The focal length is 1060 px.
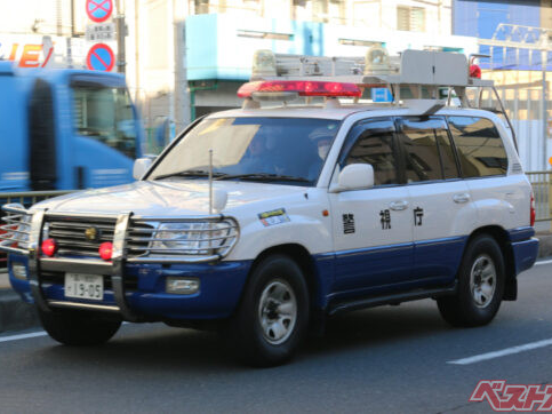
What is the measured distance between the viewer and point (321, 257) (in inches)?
280

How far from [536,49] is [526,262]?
29381mm

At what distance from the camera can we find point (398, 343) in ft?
25.8

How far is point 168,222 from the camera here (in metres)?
6.33

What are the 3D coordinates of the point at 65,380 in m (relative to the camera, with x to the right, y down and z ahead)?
(-1.30, 1.07, 6.49)

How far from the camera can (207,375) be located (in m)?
6.61

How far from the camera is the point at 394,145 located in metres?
7.96

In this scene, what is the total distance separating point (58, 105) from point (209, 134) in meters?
4.97

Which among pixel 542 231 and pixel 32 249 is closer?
pixel 32 249

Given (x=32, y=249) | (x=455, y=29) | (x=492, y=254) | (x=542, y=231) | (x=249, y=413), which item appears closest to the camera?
(x=249, y=413)

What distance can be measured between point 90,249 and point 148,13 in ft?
66.5

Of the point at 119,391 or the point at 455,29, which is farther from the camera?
the point at 455,29

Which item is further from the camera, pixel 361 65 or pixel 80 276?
pixel 361 65

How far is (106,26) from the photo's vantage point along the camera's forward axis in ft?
48.9

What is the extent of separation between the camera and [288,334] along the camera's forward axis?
6895 millimetres

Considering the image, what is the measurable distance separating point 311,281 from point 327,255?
21cm

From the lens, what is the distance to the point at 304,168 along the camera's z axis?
735cm

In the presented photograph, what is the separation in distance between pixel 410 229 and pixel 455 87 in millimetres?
1919

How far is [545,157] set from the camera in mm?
23550

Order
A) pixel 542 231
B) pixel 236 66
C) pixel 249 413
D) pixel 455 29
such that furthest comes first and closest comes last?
pixel 455 29, pixel 236 66, pixel 542 231, pixel 249 413

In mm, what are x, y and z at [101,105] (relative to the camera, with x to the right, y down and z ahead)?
(-2181, -1262, 13147)

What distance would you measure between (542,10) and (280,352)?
35.5m

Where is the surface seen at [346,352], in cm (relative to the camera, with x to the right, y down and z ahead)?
(50, 103, 748)
